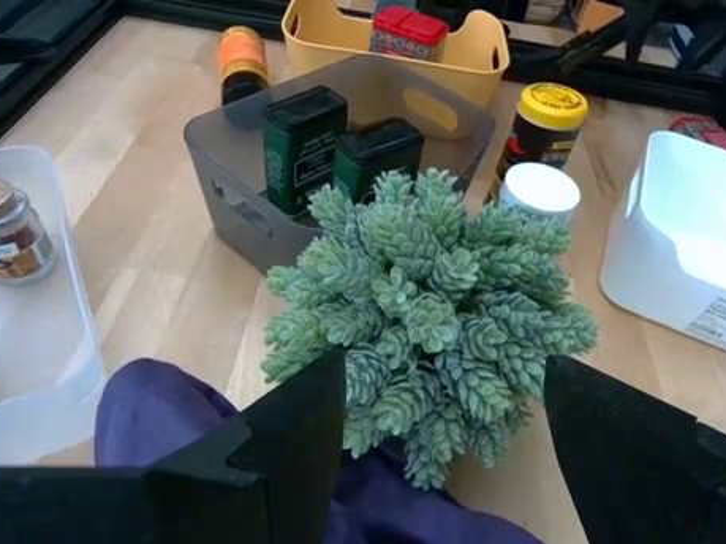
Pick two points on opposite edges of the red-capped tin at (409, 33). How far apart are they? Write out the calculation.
Physical span ≈ 6.9 cm
Edge pixels: (372, 27), (444, 39)
Span in the image = √((444 − 372)² + (39 − 27)²) = 73 px
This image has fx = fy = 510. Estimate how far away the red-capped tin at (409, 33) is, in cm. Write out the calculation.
Distance = focal length × physical span ÷ span in the image = 510 × 6.9 ÷ 73 = 48.2 cm
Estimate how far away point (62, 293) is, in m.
0.332
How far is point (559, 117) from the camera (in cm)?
35.7
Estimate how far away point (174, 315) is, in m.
0.335
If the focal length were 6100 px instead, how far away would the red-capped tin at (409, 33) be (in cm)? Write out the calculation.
Distance = focal length × physical span ÷ span in the image = 6100 × 6.9 ÷ 73 = 576.6 cm
